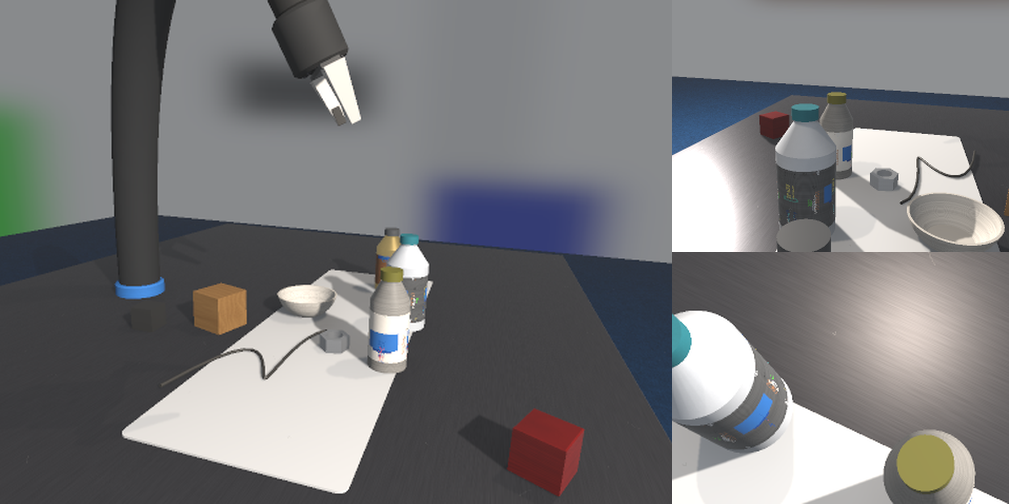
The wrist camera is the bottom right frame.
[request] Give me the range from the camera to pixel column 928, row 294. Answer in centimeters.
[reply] About 50 centimeters
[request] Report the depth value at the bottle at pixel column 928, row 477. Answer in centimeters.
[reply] About 32 centimeters
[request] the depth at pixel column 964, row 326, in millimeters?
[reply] About 483 millimeters
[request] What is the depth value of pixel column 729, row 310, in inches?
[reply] About 21 inches
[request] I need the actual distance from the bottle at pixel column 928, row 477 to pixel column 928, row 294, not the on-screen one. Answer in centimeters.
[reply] About 22 centimeters
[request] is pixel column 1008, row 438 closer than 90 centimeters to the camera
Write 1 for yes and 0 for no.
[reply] 1
